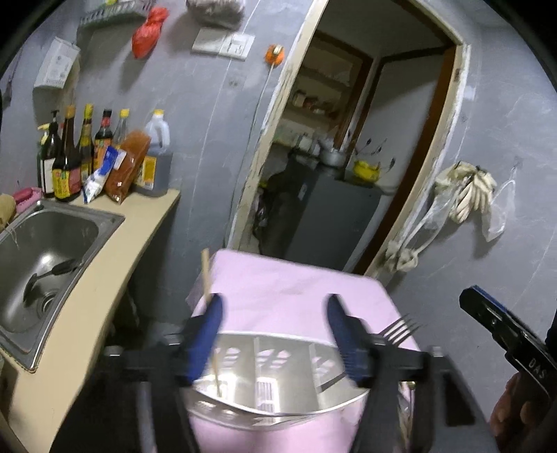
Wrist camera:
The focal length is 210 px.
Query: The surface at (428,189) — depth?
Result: about 76.8 centimeters
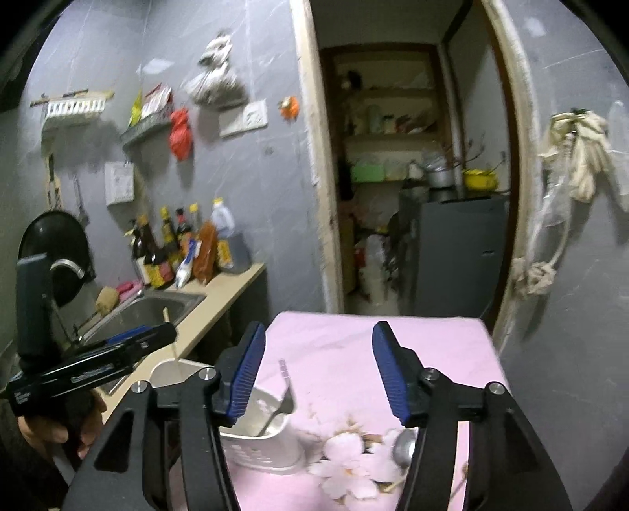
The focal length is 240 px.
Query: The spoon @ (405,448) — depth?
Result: about 22.2 centimeters
